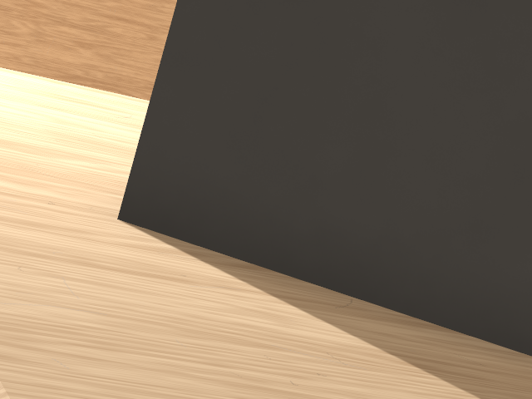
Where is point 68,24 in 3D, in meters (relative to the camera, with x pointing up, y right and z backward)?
(0.372, -0.420, -3.674)

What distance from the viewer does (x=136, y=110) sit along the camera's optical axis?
1212mm

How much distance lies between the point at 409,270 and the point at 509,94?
0.097 m

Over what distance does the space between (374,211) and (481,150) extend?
5.9cm

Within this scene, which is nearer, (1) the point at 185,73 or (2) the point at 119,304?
(2) the point at 119,304

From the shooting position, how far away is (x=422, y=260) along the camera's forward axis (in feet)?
2.718

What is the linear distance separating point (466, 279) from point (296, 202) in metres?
0.090

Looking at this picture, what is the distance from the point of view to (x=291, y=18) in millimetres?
828

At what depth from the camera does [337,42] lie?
824mm

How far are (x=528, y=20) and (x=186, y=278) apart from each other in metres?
0.199

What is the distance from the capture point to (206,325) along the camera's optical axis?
0.713 meters

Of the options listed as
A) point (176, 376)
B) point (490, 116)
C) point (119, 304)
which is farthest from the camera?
point (490, 116)

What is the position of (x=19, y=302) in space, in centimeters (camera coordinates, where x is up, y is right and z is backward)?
(-4.0, -9.6, -67.0)

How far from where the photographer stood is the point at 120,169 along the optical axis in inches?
38.86

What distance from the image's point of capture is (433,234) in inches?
32.51

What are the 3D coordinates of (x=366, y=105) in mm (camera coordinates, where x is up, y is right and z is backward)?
(45, 48, -825)

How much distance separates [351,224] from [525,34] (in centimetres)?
12.3

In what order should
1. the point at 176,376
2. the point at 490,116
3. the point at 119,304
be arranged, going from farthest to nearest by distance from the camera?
the point at 490,116 → the point at 119,304 → the point at 176,376

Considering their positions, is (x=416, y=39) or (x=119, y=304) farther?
(x=416, y=39)

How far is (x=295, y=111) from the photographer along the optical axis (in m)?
0.833

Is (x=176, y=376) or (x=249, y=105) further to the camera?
(x=249, y=105)

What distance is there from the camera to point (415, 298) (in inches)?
32.74

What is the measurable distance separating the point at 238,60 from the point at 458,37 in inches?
4.19
